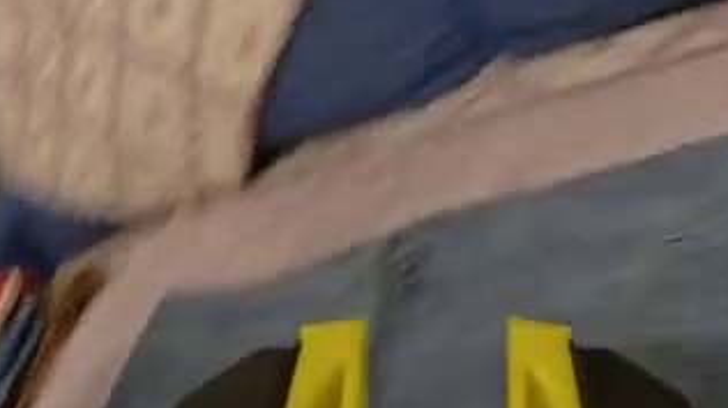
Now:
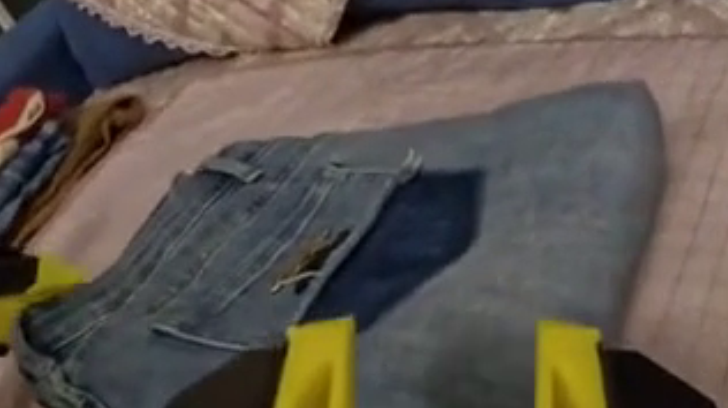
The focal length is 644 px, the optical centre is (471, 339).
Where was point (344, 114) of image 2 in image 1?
[260, 241]
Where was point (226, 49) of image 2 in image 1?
[161, 208]
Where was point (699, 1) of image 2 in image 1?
[520, 73]
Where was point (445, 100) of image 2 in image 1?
[333, 211]
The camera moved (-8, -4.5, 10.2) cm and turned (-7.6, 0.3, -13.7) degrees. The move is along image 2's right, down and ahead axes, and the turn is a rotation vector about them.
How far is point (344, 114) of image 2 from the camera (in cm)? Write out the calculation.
In image 1: (260, 241)
Lens distortion: too large to triangulate
Depth ~ 58.4 cm
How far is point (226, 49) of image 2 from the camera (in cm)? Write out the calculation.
In image 1: (161, 208)
Lens distortion: too large to triangulate
Depth ~ 82.7 cm
